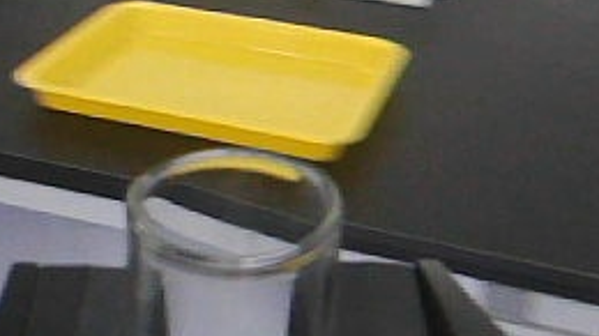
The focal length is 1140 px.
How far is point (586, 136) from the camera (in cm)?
106.1
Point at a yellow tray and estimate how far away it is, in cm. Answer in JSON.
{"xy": [199, 72], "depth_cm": 116.9}
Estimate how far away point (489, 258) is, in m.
0.871
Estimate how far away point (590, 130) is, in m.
1.072
